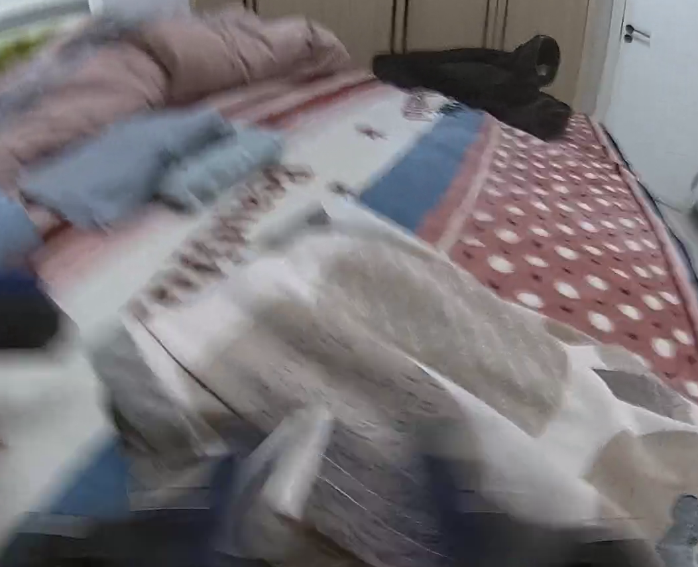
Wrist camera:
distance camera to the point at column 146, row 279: 11 inches
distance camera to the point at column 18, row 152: 22 inches
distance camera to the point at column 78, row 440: 7 inches
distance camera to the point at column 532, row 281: 12 inches
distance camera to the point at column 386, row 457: 5 inches
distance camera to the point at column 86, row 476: 6 inches
